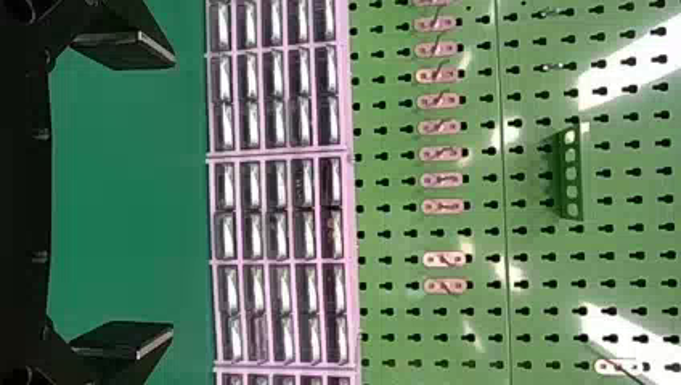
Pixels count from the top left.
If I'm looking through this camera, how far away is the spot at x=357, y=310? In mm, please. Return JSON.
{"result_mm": 621}
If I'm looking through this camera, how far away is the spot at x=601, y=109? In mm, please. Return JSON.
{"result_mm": 620}
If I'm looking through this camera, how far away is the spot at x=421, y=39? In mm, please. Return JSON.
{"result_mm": 660}
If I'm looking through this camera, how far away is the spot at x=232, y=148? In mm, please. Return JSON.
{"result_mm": 547}
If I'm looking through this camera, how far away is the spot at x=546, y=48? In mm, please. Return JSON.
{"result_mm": 632}
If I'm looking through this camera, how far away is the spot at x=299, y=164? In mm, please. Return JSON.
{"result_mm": 537}
